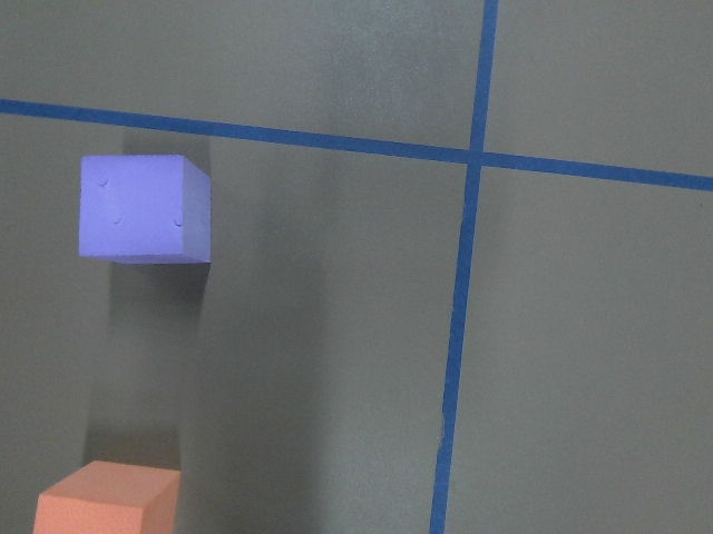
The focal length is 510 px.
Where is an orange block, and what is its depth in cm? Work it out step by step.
Location: (106, 498)
Edge pixels: (39, 497), (177, 497)
Size in the image = 177 − 39 = 138 px
Physical size ≈ 8.5 cm
Depth = focal length × physical size ÷ size in the image = 510 × 8.5 ÷ 138 = 31.4 cm
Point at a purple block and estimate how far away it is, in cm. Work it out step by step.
Location: (145, 208)
Edge pixels: (79, 209), (210, 209)
Size in the image = 210 − 79 = 131 px
Physical size ≈ 8.0 cm
Depth = focal length × physical size ÷ size in the image = 510 × 8.0 ÷ 131 = 31.1 cm
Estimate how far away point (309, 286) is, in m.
0.36
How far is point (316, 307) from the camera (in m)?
0.36
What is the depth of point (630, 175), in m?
0.37
